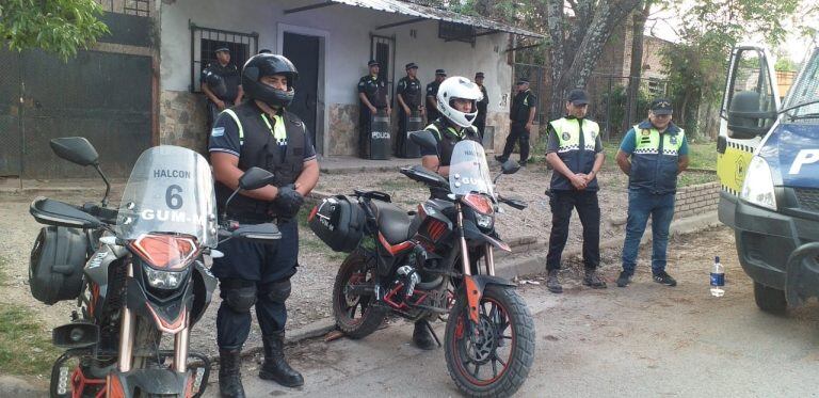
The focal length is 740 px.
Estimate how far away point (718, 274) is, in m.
6.523
